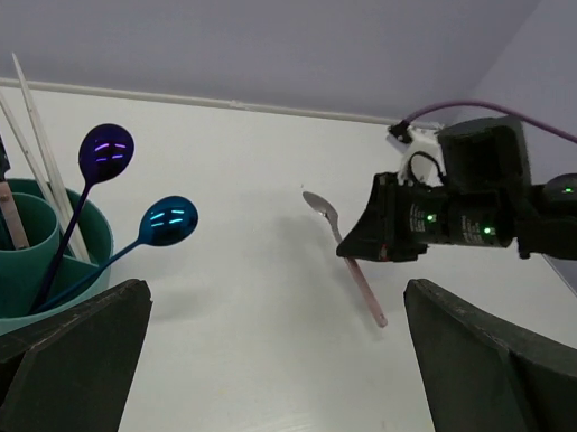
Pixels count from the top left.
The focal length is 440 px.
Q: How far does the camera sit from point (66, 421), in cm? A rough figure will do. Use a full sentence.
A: In camera coordinates, point (66, 421) has a depth of 10 centimetres.
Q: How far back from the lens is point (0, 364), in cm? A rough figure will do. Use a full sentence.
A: Point (0, 364) sits 8 centimetres from the camera.
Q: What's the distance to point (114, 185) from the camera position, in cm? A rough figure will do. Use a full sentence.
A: The distance from the camera to point (114, 185) is 55 centimetres.
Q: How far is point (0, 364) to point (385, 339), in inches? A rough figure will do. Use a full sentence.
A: From point (0, 364) to point (385, 339) it is 20 inches.
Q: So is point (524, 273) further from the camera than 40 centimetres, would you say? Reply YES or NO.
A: YES
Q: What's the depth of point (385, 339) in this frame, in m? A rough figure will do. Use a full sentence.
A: Point (385, 339) appears at a camera distance of 0.54 metres.
